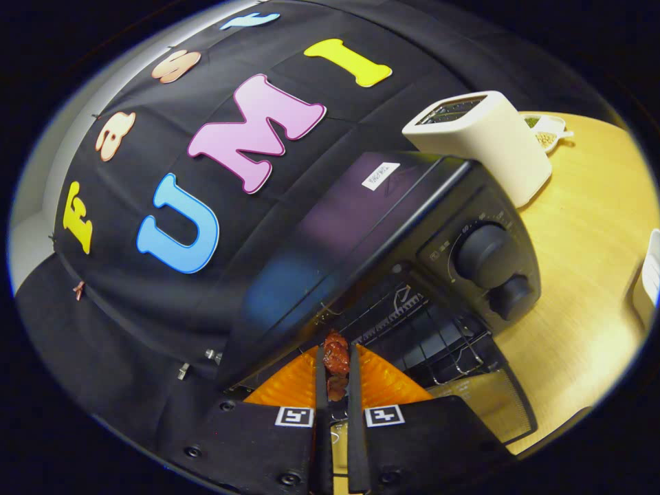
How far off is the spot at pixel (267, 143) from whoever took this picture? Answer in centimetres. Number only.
57.0
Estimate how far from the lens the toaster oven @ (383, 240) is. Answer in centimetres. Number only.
10.5
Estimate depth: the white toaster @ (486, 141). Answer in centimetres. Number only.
17.4
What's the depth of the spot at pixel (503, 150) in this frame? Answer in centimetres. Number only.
17.4
